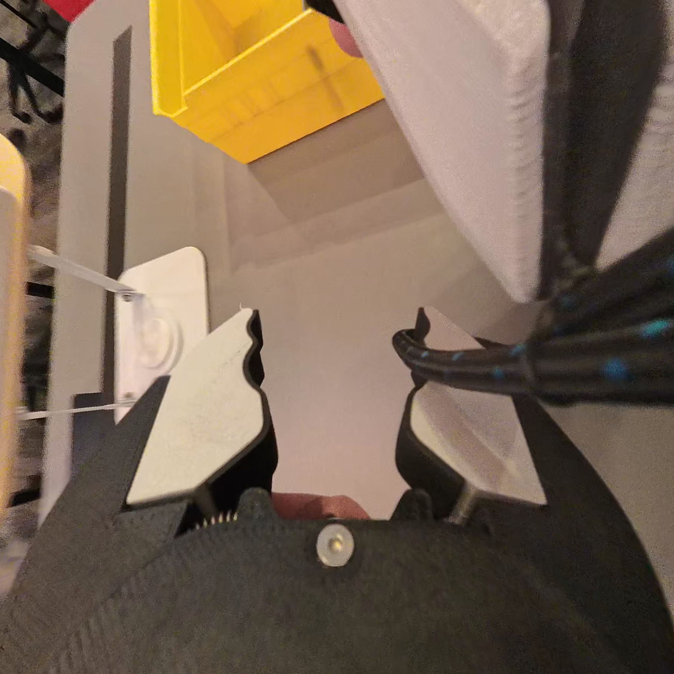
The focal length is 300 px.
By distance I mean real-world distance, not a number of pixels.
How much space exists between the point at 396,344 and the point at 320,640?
0.215 ft

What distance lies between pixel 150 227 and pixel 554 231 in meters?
0.498

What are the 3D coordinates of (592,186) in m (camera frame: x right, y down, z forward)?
(0.027, -0.016, 0.032)

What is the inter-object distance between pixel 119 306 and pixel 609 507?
1.702 ft

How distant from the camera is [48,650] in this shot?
4.2cm

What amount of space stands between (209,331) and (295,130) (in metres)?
0.235

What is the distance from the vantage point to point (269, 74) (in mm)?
240

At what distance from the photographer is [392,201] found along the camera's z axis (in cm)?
27.6

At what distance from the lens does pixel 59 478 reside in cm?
46.0

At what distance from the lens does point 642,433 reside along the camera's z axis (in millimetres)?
195

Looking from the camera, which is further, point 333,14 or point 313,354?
point 313,354

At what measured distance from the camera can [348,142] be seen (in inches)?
11.78

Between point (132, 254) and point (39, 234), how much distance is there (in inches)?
93.31

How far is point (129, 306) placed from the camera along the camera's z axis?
1.365ft

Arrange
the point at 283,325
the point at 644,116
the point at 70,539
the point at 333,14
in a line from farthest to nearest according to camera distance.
the point at 283,325
the point at 333,14
the point at 70,539
the point at 644,116

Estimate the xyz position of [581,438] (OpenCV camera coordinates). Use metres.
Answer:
(0.166, 0.069, 0.208)

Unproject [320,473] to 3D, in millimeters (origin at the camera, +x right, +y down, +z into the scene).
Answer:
(-16, 127, 286)

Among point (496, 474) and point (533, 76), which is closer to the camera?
point (533, 76)

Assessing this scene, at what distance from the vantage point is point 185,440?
7.0 centimetres

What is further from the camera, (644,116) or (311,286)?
(311,286)

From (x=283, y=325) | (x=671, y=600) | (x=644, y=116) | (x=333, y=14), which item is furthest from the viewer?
(x=283, y=325)

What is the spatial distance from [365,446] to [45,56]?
10.149ft

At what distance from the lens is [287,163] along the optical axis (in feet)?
1.079
